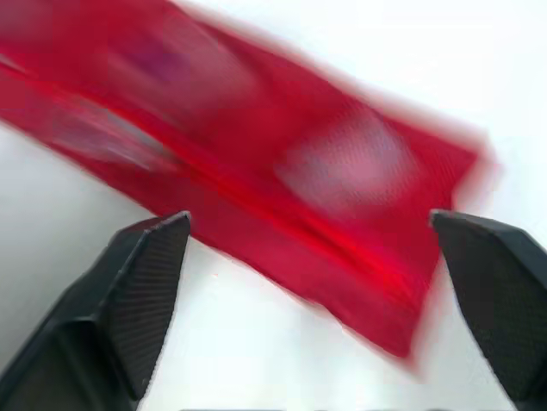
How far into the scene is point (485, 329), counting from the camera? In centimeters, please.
7.6 centimeters.
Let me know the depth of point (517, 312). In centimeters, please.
6.5 centimeters.
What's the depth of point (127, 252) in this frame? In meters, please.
0.067 meters.
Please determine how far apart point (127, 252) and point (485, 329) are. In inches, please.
3.2 inches.
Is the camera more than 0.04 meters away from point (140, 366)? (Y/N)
Y.
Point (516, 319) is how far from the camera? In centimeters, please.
6.6 centimeters.
